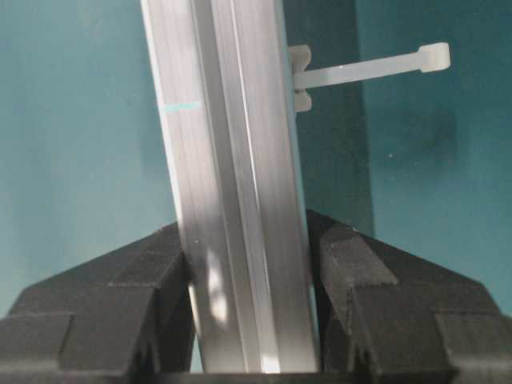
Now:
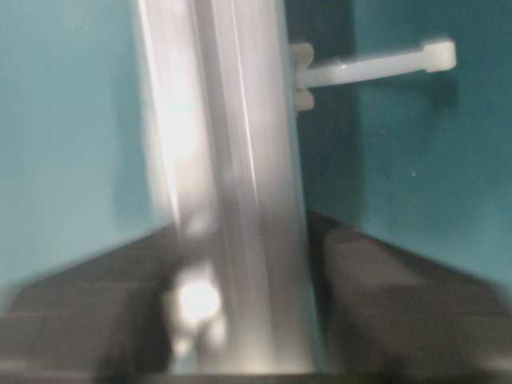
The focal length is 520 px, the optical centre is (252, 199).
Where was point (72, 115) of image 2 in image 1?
[87, 101]
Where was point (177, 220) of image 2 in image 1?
moved
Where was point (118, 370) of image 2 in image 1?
on the gripper
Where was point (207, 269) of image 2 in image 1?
moved
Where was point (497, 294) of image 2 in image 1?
on the gripper
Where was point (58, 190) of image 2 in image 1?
[75, 168]
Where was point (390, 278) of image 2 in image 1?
on the gripper
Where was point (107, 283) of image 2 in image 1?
on the gripper
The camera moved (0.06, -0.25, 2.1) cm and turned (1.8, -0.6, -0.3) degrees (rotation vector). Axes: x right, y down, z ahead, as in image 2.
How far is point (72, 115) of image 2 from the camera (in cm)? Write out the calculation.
Same point in image 1: (87, 101)
Lens distortion: small
With the camera's turn undone = (87, 101) rotated by (-1.8, 0.6, 0.3) degrees = (94, 117)
Disparity in x = 94 − 72 = 22 px
Pixels from centre = 94 − 252 = -158 px
Depth = (focal length × move right − pixels from centre × move ahead) / disparity = (520 × 0.06 − (-158) × 2.1) / 22 = (31.2 − (-331.8)) / 22 = 363 / 22 = 16.5 cm
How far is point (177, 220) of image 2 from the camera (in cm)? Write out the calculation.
Same point in image 1: it moved, so can't triangulate
Depth ≈ 10.8 cm
